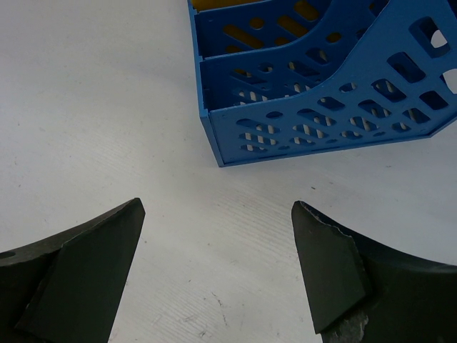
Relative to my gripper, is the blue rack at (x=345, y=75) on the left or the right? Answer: Right
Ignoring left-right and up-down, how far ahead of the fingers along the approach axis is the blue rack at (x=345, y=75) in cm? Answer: ~9.7 cm
